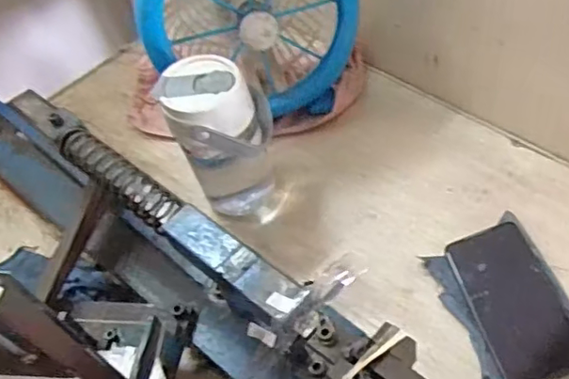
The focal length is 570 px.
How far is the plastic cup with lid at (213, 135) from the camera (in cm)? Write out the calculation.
Edges: (176, 61), (259, 212)
Physical size ≈ 17.4 cm
Size in pixels = √((259 − 176)² + (212 − 61)²) = 172 px
Distance = focal length × physical size ÷ size in pixels = 570 × 17.4 ÷ 172 = 57.7 cm
